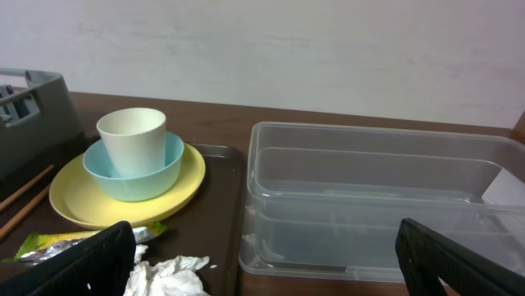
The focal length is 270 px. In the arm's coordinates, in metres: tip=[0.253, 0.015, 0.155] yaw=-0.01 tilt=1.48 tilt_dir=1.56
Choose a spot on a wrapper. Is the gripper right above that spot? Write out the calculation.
Wrapper: pixel (57, 242)
Spot straight below the gripper: below the picture
Gap right in the picture ~ -0.185 m
Gap up in the picture ~ 0.104 m
Picture right, in the arm's axes = (cos(yaw), sin(yaw)) = (cos(-0.01), sin(-0.01)) = (1.000, -0.010)
Picture up, in the arm's axes = (-sin(yaw), cos(yaw)) = (0.010, 1.000)
Move = gap right * picture right + gap up * picture up = -0.185 * (1.000, -0.010) + 0.104 * (0.010, 1.000) = (-0.184, 0.106) m
Target = tip + move = (0.253, 0.015) + (-0.184, 0.106) = (0.069, 0.121) m
Length of the move = sqrt((-0.184)**2 + 0.106**2) = 0.212 m
Lined up (within 0.02 m)? 0.212 >= 0.02, so no
